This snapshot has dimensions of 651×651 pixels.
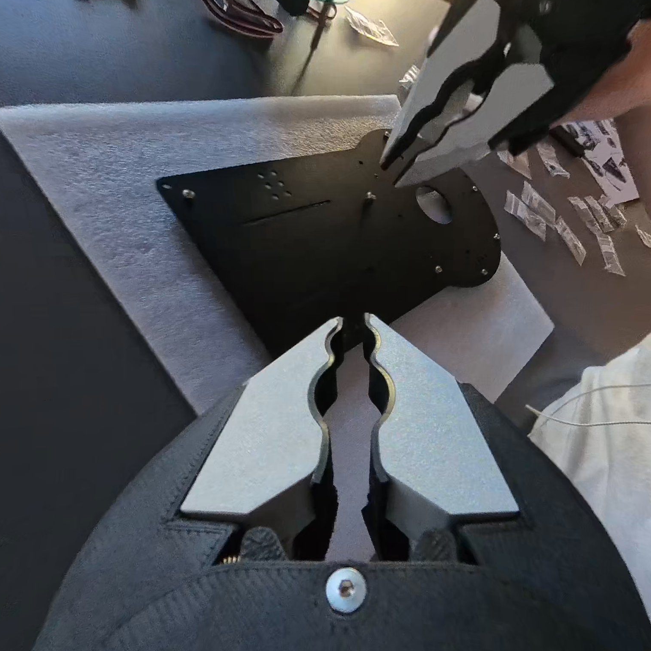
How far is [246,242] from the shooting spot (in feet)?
0.67

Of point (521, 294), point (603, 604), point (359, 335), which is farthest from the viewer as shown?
point (521, 294)

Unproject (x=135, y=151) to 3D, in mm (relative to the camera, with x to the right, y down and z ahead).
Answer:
(-102, -94, 208)

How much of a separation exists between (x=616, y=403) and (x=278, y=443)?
0.897 feet

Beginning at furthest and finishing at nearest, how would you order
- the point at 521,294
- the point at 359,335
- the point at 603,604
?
the point at 521,294 > the point at 359,335 > the point at 603,604

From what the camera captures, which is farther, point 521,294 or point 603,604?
point 521,294

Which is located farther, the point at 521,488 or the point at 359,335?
the point at 359,335

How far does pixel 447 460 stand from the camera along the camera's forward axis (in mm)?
69

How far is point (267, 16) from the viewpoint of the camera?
0.31 meters

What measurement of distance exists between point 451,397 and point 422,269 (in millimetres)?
185

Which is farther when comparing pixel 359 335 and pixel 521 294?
pixel 521 294

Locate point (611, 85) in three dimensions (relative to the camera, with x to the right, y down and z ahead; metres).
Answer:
(0.180, -0.149, 0.211)

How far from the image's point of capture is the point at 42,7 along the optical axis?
227mm

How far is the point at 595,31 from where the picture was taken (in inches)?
6.85

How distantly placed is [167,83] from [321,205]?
4.78 inches

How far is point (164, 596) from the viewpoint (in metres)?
0.05

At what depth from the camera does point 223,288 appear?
0.637 feet

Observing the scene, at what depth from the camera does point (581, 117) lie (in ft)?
0.73

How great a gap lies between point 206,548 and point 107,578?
1.5 centimetres

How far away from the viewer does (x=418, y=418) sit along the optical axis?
81mm

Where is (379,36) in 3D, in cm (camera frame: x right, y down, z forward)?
(6.4, -31.5, 40.1)

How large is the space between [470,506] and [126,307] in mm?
168

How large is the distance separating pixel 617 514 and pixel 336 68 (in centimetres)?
40.7
